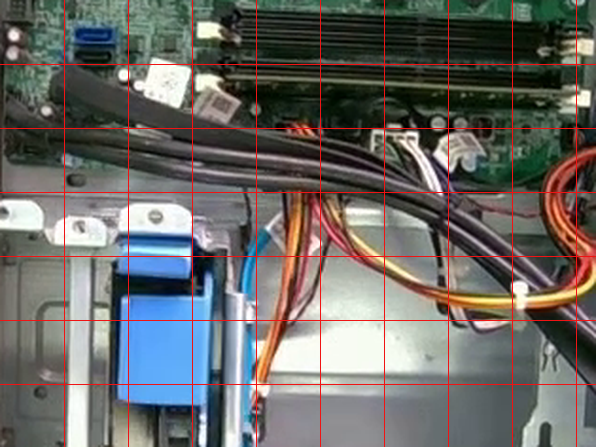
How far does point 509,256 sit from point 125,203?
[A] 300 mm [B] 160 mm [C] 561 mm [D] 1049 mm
B
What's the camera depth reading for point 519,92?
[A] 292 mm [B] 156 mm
A
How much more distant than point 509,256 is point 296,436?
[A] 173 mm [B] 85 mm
B
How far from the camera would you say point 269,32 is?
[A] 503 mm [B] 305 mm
B
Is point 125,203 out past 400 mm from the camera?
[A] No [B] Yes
A
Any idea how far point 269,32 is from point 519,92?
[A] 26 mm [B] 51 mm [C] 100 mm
C
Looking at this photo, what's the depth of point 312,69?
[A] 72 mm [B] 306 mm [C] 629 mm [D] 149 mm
B
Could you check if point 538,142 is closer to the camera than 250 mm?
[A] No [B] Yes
A
